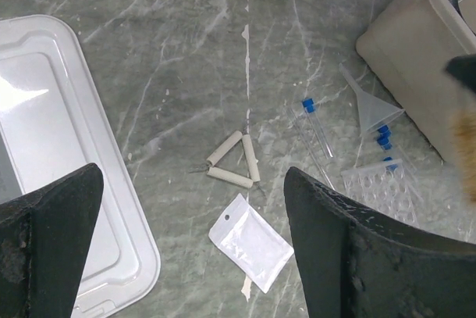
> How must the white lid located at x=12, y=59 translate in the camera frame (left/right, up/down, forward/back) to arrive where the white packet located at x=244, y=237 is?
right by 22.4 cm, down by 18.3 cm, forward by 5.4 cm
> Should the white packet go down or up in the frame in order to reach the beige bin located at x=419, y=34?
up
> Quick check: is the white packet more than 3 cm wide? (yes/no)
yes
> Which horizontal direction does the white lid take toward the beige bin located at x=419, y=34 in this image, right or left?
right
